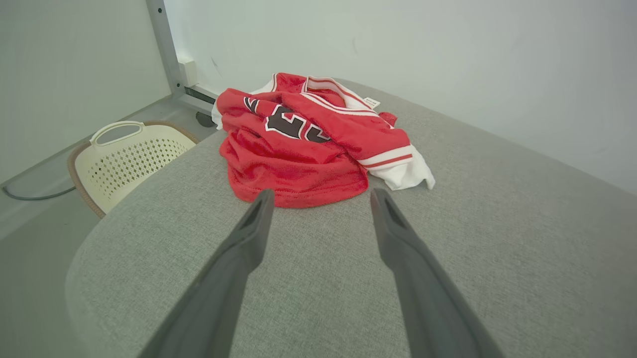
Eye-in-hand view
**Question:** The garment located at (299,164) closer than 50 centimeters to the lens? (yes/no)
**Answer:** Yes.

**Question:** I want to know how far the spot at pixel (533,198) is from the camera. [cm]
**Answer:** Along the camera's viewing axis, the spot at pixel (533,198) is 27.6 centimeters out.

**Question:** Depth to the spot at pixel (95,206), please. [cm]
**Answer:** The spot at pixel (95,206) lies at roughly 44.9 centimeters from the camera.

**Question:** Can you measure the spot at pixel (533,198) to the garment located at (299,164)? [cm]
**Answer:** A string stretched from the spot at pixel (533,198) to the garment located at (299,164) would measure 28.1 centimeters.

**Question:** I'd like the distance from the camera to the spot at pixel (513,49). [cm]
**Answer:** The spot at pixel (513,49) is at a depth of 43.6 centimeters.

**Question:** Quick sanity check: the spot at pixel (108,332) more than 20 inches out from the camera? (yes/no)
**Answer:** No.

